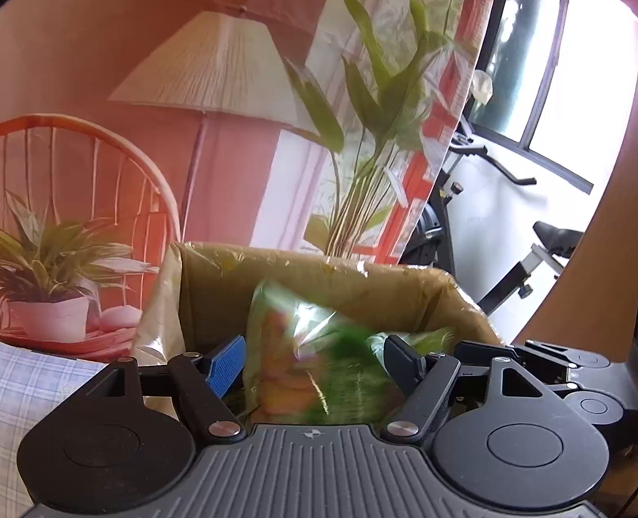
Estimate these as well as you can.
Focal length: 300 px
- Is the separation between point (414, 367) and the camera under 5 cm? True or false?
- false
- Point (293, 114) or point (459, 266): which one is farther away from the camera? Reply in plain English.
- Ranking point (293, 114) and point (459, 266) by depth, the farther comes out as point (459, 266).
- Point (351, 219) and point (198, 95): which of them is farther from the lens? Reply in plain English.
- Between point (351, 219) and point (198, 95), the one lying at greater depth is point (351, 219).
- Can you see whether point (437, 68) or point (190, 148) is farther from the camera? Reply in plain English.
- Of point (437, 68) and point (190, 148), the one farther from the camera is point (437, 68).
